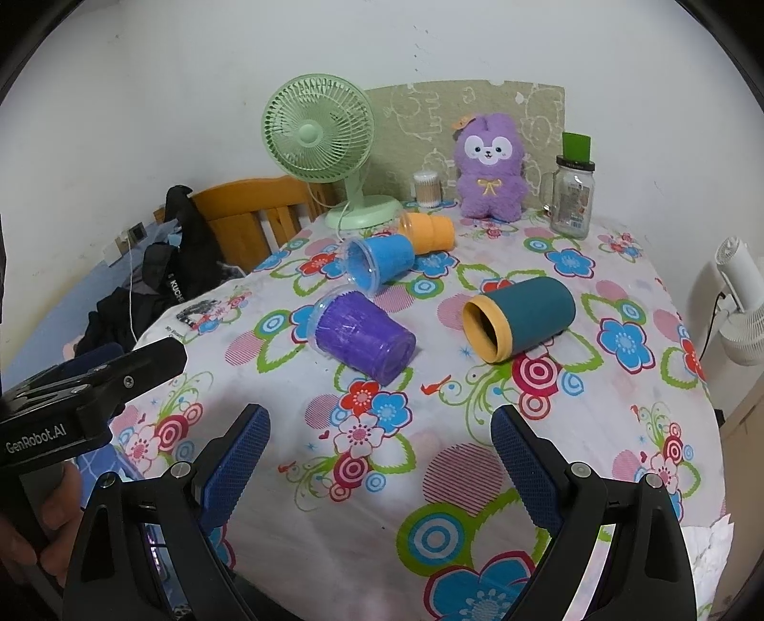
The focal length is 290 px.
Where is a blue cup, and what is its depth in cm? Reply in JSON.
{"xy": [375, 262], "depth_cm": 34.3}
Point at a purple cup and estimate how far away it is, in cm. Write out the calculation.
Position in the image: (348, 326)
Opposite edges: (345, 363), (377, 306)
Size in the image = sqrt((377 - 345)**2 + (363 - 306)**2) = 65 px
Physical size ~ 5.9 cm
Distance = focal length * physical size / size in the image = 290 * 5.9 / 65 = 26.3 cm
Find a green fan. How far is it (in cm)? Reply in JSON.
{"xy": [316, 119], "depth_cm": 39.5}
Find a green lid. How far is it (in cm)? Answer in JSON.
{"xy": [577, 145], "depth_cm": 32.6}
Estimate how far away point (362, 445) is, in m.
0.226
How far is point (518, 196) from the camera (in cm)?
46.9
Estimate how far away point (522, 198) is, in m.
0.476
